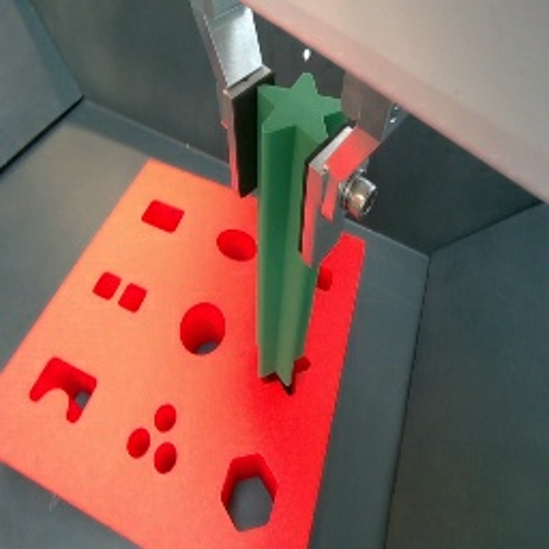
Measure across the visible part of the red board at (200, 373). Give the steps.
Real size ≈ 22.5 cm
Endpoints: (45, 313), (330, 423)
Size in the image = √((330 − 45)² + (423 − 313)²) = 305 px
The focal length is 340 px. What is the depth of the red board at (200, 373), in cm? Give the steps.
Distance = focal length × real size / size in the image = 340 × 22.5 / 305 = 25.1 cm
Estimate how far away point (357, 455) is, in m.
0.270
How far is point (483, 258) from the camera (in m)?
0.309
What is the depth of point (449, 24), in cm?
6.1
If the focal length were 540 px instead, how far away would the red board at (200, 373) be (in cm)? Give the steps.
Distance = focal length × real size / size in the image = 540 × 22.5 / 305 = 39.8 cm
